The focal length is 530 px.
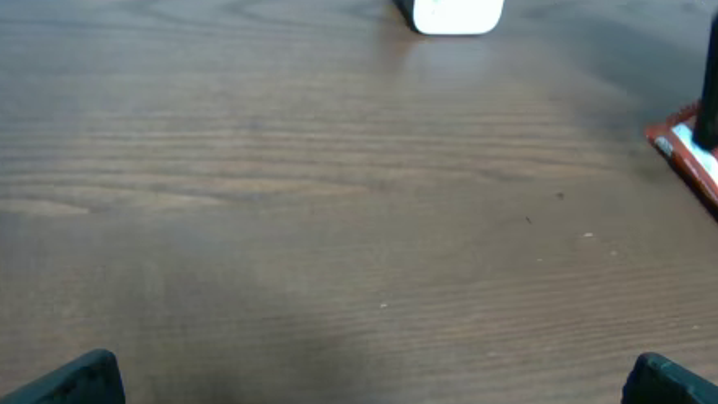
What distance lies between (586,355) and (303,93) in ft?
0.856

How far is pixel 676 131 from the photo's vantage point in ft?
1.208

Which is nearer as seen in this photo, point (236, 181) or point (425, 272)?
point (425, 272)

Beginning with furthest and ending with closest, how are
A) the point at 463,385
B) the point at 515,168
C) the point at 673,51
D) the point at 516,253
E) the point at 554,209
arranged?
the point at 673,51
the point at 515,168
the point at 554,209
the point at 516,253
the point at 463,385

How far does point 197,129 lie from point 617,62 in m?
0.395

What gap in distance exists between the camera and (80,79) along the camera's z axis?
0.377 meters

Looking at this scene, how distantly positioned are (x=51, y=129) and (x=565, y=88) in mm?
395

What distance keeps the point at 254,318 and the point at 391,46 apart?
297 millimetres

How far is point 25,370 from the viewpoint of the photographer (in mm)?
226

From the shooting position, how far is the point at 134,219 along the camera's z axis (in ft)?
0.959

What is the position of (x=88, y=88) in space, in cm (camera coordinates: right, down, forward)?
(-18.9, -7.9, 37.1)

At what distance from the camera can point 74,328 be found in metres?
0.243

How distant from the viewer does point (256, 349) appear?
246 millimetres

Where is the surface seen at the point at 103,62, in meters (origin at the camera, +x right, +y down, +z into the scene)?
(-0.190, -0.104, 0.394)

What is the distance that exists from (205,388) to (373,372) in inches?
2.93

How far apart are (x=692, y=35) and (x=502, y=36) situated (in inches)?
9.66

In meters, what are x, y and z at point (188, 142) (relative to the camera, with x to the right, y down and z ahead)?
(-0.110, -0.038, 0.343)

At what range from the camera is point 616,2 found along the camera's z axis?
0.615 m

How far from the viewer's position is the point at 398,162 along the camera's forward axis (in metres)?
0.355

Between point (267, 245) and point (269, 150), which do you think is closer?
point (267, 245)

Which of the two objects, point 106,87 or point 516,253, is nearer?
point 516,253

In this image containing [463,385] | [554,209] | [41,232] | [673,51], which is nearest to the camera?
[463,385]

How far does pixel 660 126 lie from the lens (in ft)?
1.316
